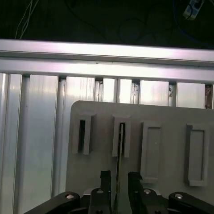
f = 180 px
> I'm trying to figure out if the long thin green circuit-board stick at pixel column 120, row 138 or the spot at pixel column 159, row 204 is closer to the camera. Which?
That's the spot at pixel column 159, row 204.
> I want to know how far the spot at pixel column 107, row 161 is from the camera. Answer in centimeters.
That's 17.9 cm.
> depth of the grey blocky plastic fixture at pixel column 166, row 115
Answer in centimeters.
Looks like 18.0 cm.
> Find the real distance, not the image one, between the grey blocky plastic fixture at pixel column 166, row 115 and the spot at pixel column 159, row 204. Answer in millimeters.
About 104 mm.
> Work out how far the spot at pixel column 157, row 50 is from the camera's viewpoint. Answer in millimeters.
I'd estimate 192 mm.
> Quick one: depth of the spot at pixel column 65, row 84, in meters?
The spot at pixel column 65, row 84 sits about 0.194 m away.
